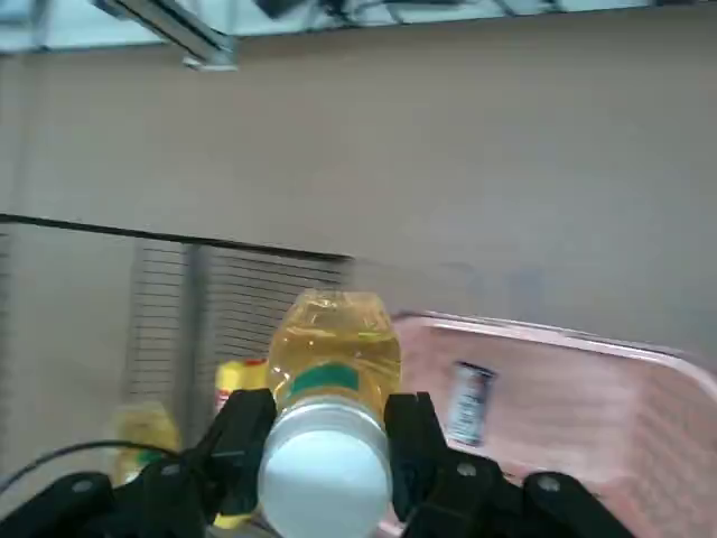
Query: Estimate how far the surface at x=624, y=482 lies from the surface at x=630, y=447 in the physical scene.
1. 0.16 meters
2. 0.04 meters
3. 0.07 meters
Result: 2. 0.04 meters
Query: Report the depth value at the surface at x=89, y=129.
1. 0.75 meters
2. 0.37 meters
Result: 1. 0.75 meters
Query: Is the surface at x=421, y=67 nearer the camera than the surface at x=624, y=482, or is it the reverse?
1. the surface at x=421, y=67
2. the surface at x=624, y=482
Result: 2. the surface at x=624, y=482
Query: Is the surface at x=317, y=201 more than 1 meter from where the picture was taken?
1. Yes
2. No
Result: 2. No
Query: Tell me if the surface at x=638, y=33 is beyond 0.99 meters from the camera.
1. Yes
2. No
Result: 2. No
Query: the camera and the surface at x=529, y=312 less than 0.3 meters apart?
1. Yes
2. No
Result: 2. No
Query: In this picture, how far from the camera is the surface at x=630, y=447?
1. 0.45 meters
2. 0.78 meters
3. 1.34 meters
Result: 1. 0.45 meters
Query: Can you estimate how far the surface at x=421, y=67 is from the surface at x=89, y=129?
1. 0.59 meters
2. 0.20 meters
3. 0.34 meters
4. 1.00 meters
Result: 1. 0.59 meters
